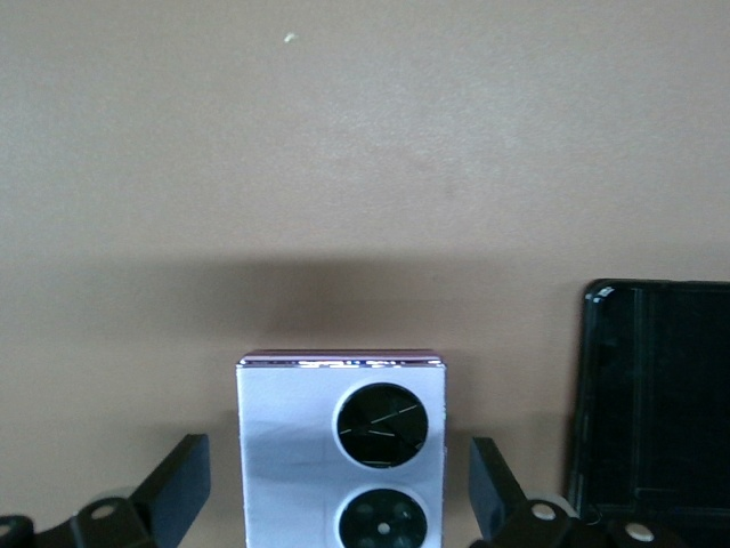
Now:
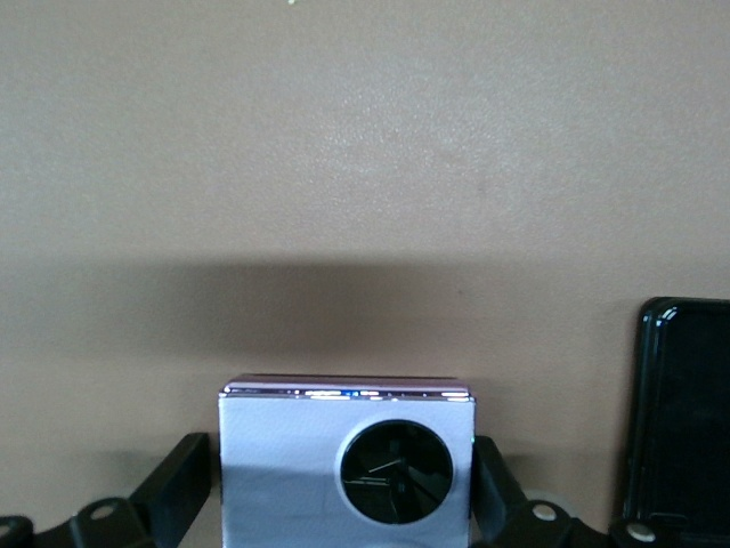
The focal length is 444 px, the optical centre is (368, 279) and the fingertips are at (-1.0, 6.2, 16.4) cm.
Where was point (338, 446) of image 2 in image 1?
[335, 405]
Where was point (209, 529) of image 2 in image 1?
[232, 474]
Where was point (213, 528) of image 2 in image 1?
[235, 473]
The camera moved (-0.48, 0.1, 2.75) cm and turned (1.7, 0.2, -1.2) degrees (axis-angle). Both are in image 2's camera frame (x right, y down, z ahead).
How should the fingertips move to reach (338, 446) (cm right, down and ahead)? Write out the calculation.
Match in image 1: (335, 405)
Lens distortion: small
Corrected for the turn = (335, 405) rotated by (-1.7, -0.2, 1.2) degrees = (330, 419)
Disparity in y = 419 - 446 = -27 px
Pixels from centre = 419 - 279 = 140 px
Depth = (focal length × move down - pixels from centre × move ahead) / disparity = (444 × 0.1 - 140 × 2.75) / (-27) = (44.4 - 385) / (-27) = -340.6 / (-27) = 12.6 cm
Right of the camera = (x - centre x) × depth / focal length = (338 - 368) × 12.6 / 444 = -0.9 cm
Down from the camera = (y - centre y) × depth / focal length = (446 - 279) × 12.6 / 444 = 4.7 cm
From the fingertips = (right, down, depth) - fingertips = (-0.9, 4.7, 12.6) - (-1.0, 6.2, 16.4) = (0.1, -1.5, -3.8) cm
Between the fingers? maybe
